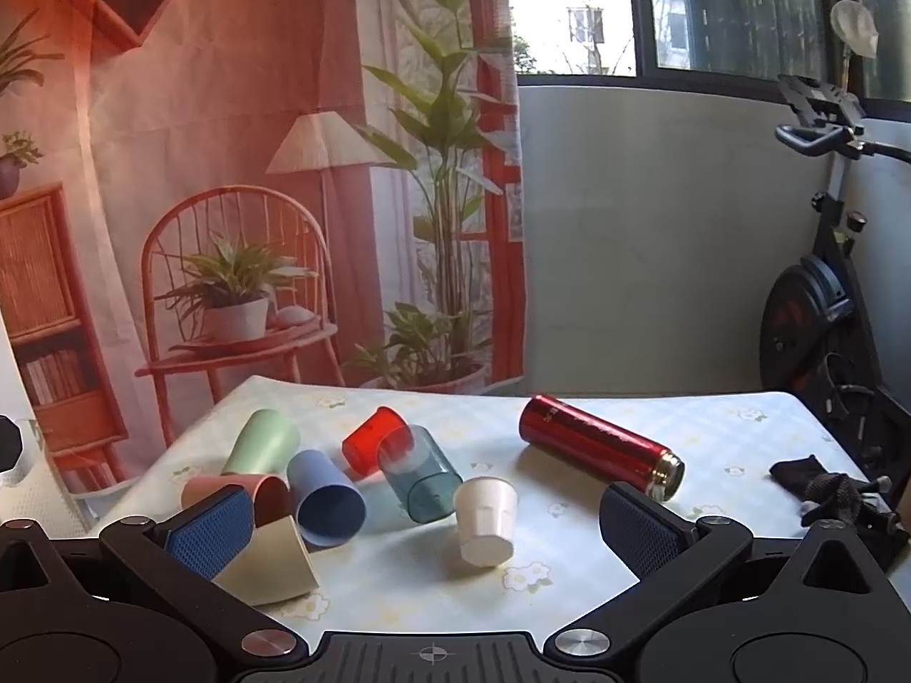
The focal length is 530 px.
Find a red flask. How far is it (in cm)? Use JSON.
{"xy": [596, 445], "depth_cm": 54.8}
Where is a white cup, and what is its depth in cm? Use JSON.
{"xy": [485, 518], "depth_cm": 45.3}
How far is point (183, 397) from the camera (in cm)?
109.1
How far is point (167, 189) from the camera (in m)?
0.922
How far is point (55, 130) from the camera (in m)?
0.768
